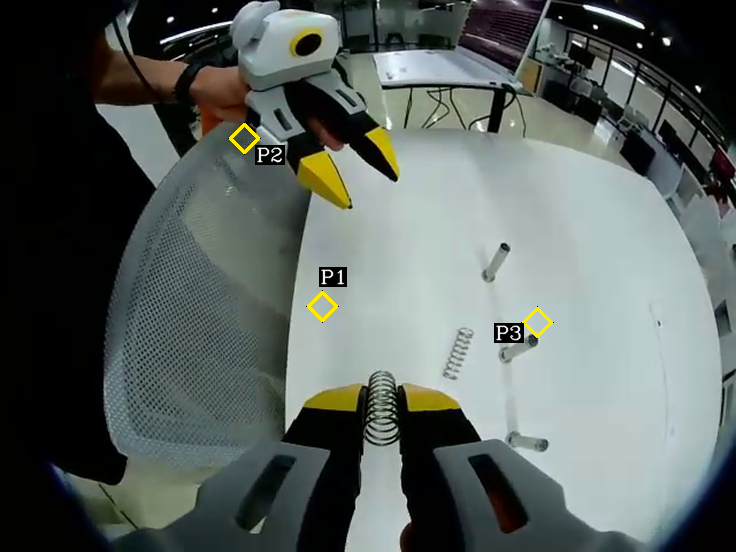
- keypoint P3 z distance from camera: 23.2 centimeters
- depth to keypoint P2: 26.3 centimeters
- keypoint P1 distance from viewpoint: 26.1 centimeters
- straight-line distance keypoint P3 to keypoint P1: 24.5 centimeters
